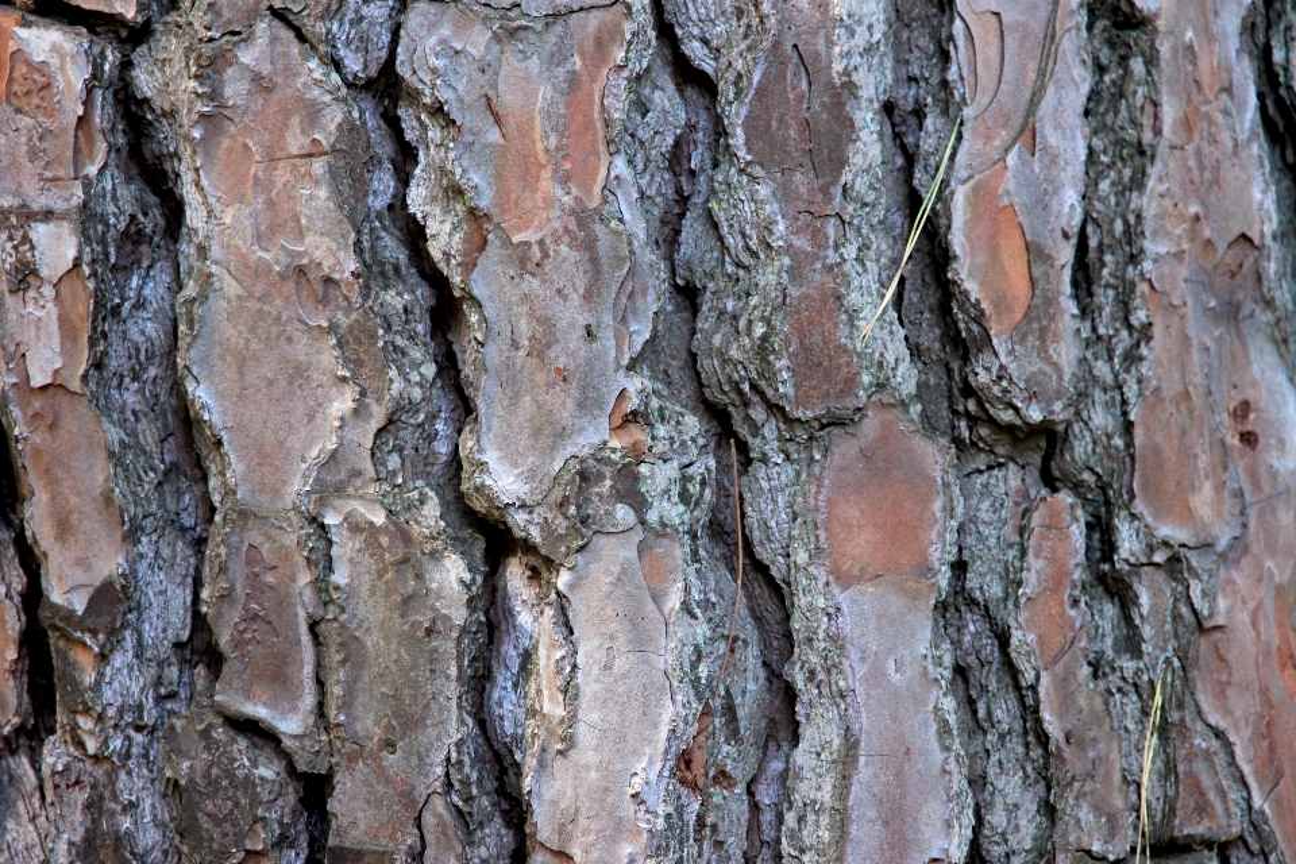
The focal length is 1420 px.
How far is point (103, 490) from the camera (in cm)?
46.6
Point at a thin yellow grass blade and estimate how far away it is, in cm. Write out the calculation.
Position in the image: (914, 228)
Opposite edges: (866, 342), (960, 118)
Apparent size = √((960 − 866)² + (342 − 118)²) = 243 px
Physical size ≈ 8.0 cm
Depth = focal length × physical size ÷ apparent size = 1420 × 8.0 ÷ 243 = 46.7 cm
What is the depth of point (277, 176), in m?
0.46
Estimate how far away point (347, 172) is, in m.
0.46
